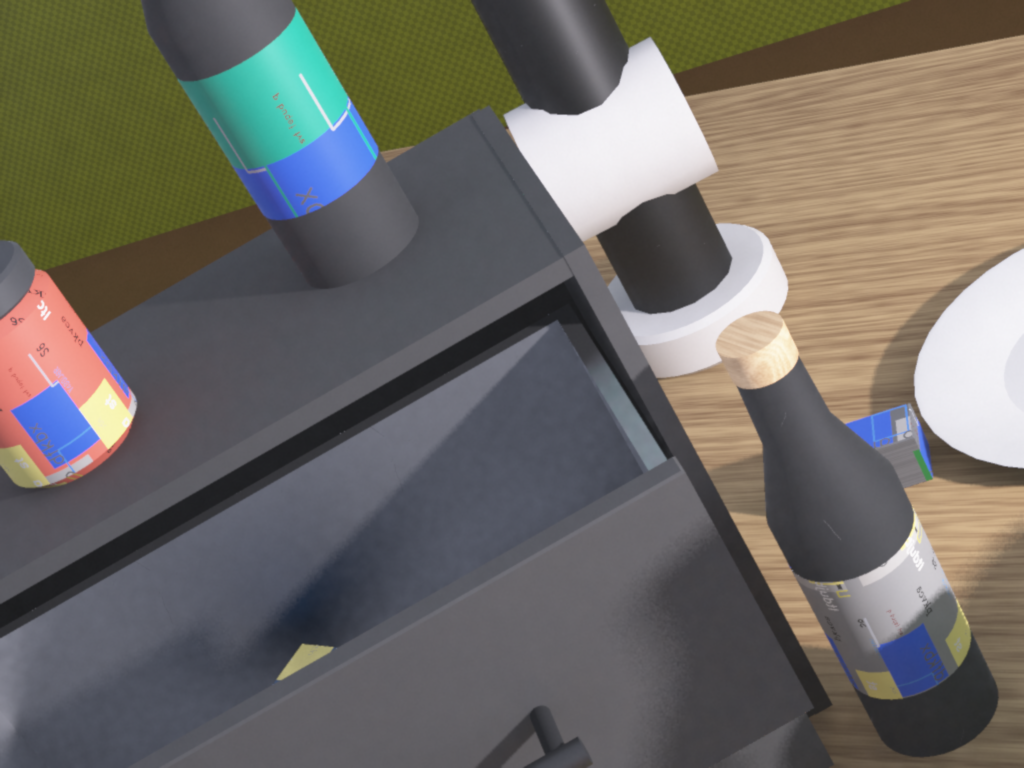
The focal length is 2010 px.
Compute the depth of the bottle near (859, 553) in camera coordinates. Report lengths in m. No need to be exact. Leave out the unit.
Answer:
0.86
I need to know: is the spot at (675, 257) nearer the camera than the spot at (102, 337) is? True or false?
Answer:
False
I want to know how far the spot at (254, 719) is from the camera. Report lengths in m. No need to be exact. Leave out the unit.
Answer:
0.71
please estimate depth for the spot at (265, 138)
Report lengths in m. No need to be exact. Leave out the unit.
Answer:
0.87
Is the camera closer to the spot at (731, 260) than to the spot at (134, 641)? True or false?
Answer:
False
